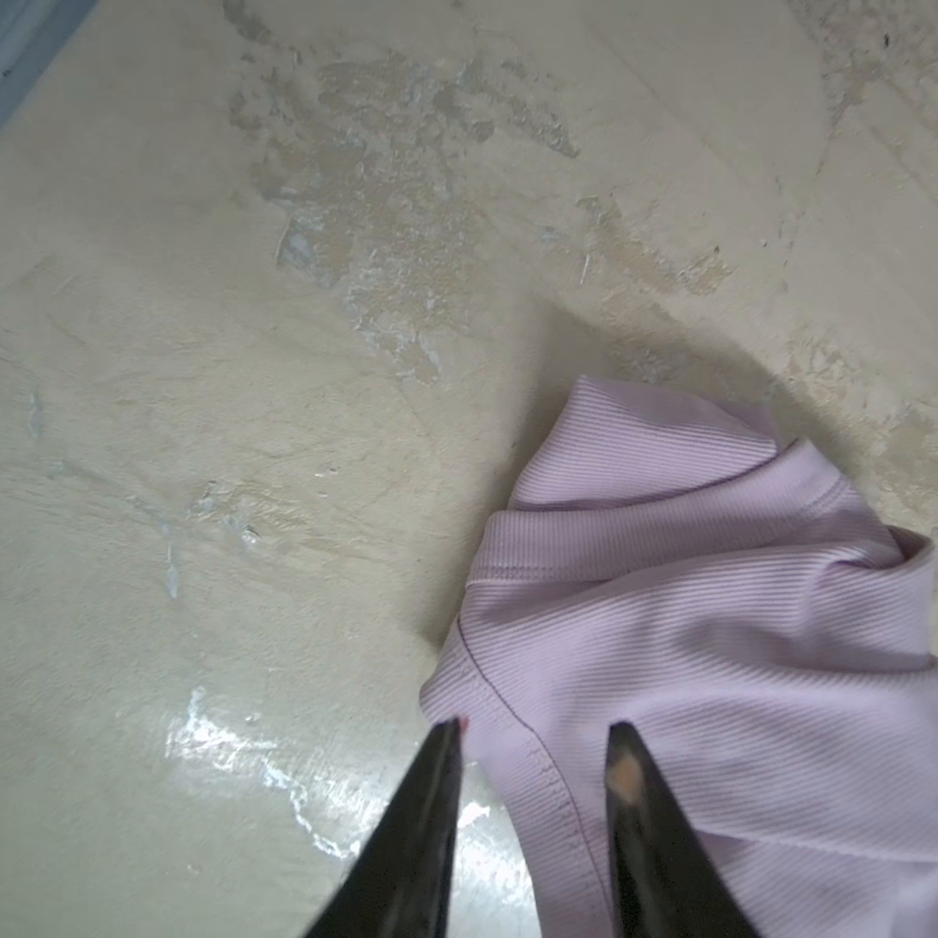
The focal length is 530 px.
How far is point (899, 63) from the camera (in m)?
0.263
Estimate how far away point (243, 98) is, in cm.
19.0
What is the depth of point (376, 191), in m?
0.201
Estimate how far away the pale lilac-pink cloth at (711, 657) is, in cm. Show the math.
True span ≈ 16.8 cm
Edges: (441, 657), (934, 657)
Apparent span = 934 − 441 = 493 px
Distance from the camera = focal length × true span / apparent span = 530 × 16.8 / 493 = 18.1 cm
